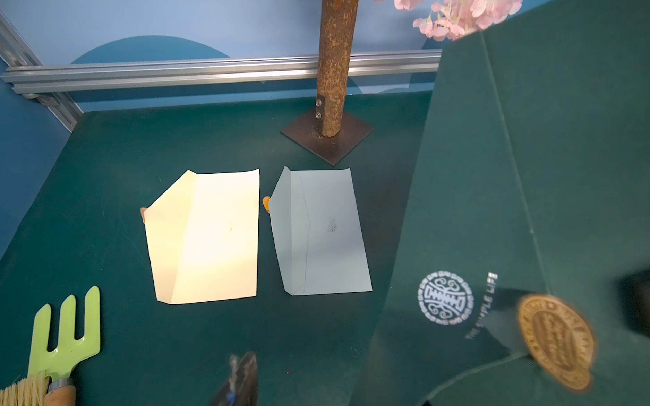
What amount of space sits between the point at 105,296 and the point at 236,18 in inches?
18.08

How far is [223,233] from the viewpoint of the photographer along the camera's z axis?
1.128 feet

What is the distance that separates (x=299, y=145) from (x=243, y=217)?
0.576 ft

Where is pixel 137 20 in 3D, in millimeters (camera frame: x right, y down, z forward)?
(-318, -287, 409)

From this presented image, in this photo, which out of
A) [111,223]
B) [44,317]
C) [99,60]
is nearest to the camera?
[44,317]

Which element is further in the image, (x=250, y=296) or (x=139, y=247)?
(x=139, y=247)

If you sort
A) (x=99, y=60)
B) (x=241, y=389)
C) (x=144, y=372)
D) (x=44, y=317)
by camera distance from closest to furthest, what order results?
1. (x=241, y=389)
2. (x=144, y=372)
3. (x=44, y=317)
4. (x=99, y=60)

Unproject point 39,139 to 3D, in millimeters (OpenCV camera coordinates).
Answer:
(-539, -114, 432)

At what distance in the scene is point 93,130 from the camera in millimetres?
457

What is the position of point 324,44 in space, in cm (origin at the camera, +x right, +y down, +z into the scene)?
(-0.1, -21.1, 35.4)

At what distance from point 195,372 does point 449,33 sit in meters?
0.503

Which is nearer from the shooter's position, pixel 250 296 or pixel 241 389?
pixel 241 389

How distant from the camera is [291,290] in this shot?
0.302m

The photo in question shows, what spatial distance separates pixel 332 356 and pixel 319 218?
0.589 feet

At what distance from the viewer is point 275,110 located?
0.515 meters

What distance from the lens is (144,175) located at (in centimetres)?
40.0

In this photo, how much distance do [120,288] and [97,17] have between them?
41.7 centimetres

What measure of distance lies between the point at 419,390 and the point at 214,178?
406 millimetres

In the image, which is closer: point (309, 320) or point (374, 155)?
point (309, 320)

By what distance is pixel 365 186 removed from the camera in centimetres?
41.2

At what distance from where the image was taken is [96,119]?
1.558 feet

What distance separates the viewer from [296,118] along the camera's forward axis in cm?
50.4

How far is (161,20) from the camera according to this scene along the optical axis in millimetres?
414
